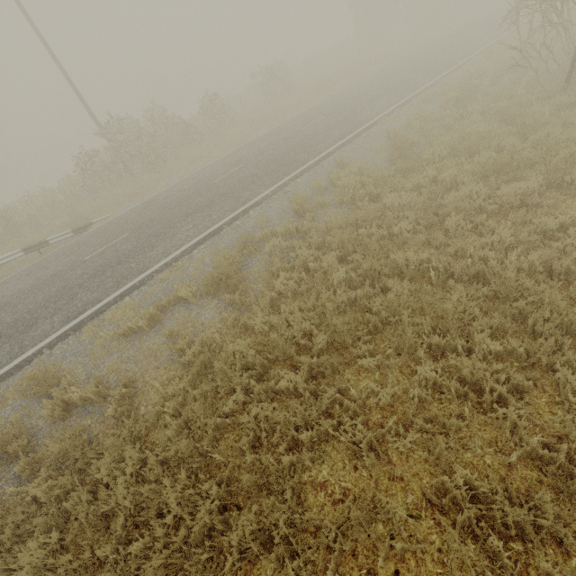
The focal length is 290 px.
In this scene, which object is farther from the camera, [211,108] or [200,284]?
[211,108]

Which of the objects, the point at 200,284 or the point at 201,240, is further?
the point at 201,240

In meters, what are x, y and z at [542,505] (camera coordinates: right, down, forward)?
(2.36, 2.02, 2.67)

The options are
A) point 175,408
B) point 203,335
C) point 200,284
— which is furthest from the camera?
point 200,284

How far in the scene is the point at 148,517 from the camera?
378cm

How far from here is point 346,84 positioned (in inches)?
853

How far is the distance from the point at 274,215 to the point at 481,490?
796 cm

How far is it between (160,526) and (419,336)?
14.7 feet

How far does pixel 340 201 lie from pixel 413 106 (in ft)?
26.4

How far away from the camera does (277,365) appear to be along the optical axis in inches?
201

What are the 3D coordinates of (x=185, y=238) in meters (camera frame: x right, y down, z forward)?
(-3.33, -1.60, 9.38)

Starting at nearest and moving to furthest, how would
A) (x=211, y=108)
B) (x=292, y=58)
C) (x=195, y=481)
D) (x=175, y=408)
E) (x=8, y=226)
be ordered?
1. (x=195, y=481)
2. (x=175, y=408)
3. (x=8, y=226)
4. (x=211, y=108)
5. (x=292, y=58)

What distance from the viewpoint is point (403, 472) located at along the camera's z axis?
3.45m

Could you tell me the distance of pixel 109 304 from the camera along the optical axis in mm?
7902

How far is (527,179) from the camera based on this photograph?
21.5 feet

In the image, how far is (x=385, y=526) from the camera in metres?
3.15

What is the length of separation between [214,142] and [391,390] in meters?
20.3

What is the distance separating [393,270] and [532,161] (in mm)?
4695

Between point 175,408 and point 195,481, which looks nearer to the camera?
point 195,481

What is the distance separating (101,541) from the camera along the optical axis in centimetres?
388

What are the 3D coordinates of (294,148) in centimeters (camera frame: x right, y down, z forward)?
(30, -631, 1298)

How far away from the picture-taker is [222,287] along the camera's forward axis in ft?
23.2
